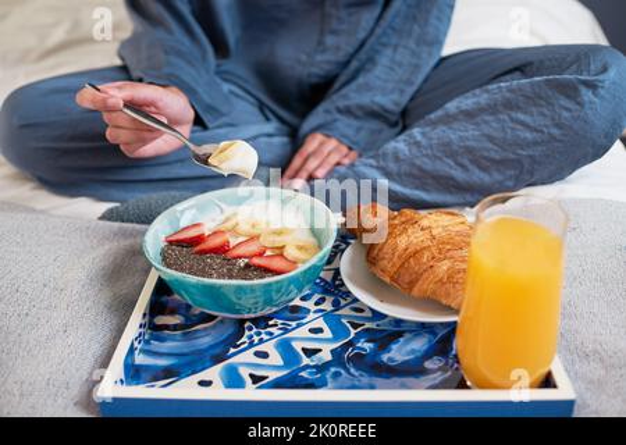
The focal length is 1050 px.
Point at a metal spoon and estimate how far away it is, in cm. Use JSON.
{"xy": [169, 130], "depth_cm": 91.7}
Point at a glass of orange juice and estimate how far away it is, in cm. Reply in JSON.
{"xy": [512, 292], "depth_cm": 73.0}
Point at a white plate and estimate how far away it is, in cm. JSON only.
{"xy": [387, 292], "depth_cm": 88.4}
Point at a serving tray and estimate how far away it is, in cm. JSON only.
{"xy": [301, 362], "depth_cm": 81.3}
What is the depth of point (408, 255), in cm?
86.4
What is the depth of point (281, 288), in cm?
82.6
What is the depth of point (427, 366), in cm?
80.8
